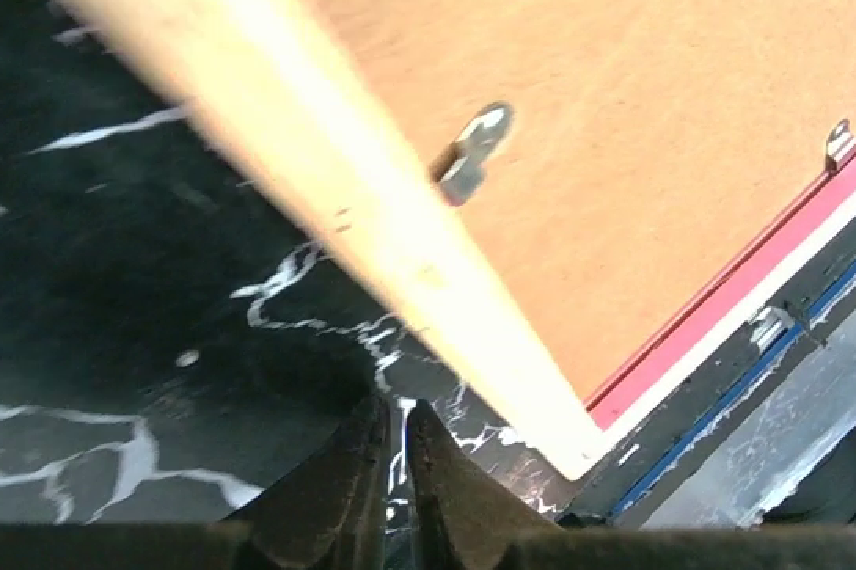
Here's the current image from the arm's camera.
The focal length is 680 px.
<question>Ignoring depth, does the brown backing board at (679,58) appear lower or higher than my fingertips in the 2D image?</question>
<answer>higher</answer>
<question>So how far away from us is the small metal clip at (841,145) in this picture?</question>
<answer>18.1 cm</answer>
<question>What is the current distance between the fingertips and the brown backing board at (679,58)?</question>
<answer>8.8 cm</answer>
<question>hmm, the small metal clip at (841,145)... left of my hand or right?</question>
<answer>right</answer>
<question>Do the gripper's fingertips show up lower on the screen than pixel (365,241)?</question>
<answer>yes</answer>
